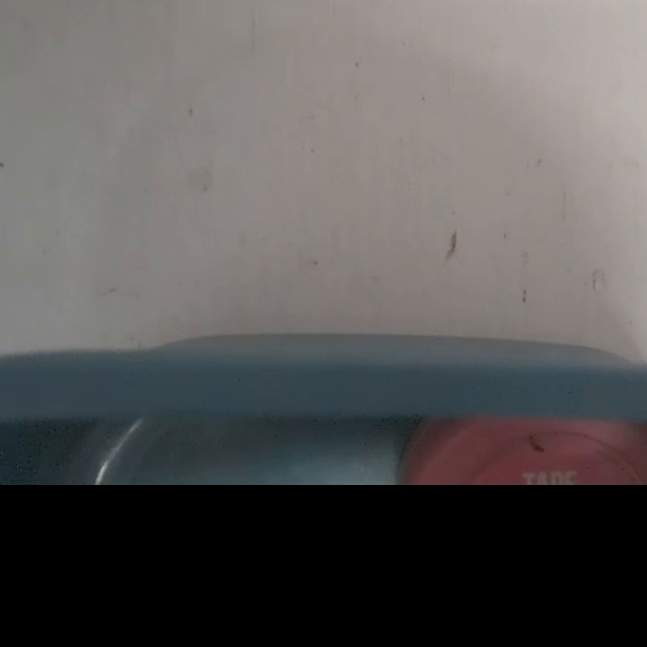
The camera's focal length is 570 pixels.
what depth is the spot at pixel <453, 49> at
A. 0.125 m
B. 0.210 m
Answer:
A.
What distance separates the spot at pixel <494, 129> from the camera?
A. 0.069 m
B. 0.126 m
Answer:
B.
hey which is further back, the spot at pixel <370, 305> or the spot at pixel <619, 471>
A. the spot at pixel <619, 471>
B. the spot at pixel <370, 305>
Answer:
B.
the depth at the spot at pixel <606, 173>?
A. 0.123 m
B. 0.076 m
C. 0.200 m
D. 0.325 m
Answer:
A.
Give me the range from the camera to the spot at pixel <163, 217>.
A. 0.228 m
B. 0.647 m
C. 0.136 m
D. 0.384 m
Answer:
C.
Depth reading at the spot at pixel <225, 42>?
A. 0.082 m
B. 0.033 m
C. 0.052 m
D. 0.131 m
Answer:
D.
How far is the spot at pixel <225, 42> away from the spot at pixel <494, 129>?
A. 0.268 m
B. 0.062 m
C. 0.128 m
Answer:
B.
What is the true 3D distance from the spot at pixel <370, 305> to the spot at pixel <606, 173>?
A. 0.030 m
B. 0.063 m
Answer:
B.
